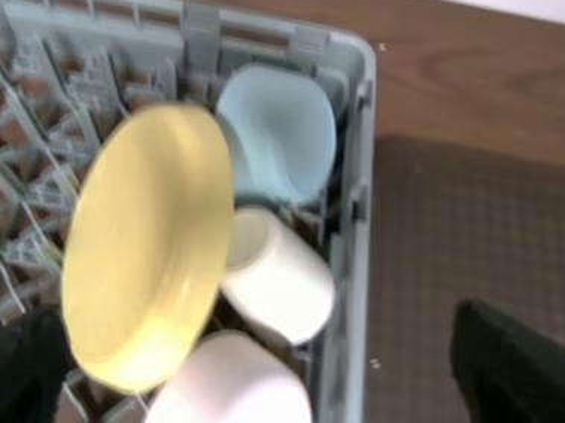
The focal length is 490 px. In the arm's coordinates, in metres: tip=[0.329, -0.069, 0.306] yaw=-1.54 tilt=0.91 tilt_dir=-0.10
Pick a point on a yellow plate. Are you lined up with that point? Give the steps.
Yellow plate: at (152, 221)
Where the gripper would land, going straight down: (192, 365)
Error right in the image ≈ -0.028 m
Error up in the image ≈ 0.073 m
Image right, in the arm's axes = (cos(yaw), sin(yaw)) = (cos(-1.54), sin(-1.54)) = (0.031, -1.000)
Image up, in the arm's axes = (-sin(yaw), cos(yaw)) = (1.000, 0.031)
Move = error right · image right + error up · image up = -0.028 · (0.031, -1.000) + 0.073 · (1.000, 0.031) = (0.072, 0.030) m
Target = tip + move = (0.329, -0.069) + (0.072, 0.030) = (0.401, -0.039) m
Length of the move = √(0.072² + 0.030²) = 0.078 m
Lined up (within 0.02 m)? 0.078 ≥ 0.02, so no
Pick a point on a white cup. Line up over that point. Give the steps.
White cup: at (278, 276)
Where the gripper would land, going straight down: (192, 365)
Error right in the image ≈ 0.052 m
Error up in the image ≈ 0.053 m
Image right, in the arm's axes = (cos(yaw), sin(yaw)) = (cos(-1.54), sin(-1.54)) = (0.031, -1.000)
Image up, in the arm's axes = (-sin(yaw), cos(yaw)) = (1.000, 0.031)
Move = error right · image right + error up · image up = 0.052 · (0.031, -1.000) + 0.053 · (1.000, 0.031) = (0.055, -0.050) m
Target = tip + move = (0.329, -0.069) + (0.055, -0.050) = (0.384, -0.119) m
Length of the move = √(0.055² + (-0.050)²) = 0.074 m
Lined up before moving (within 0.02 m)? 0.074 ≥ 0.02, so no
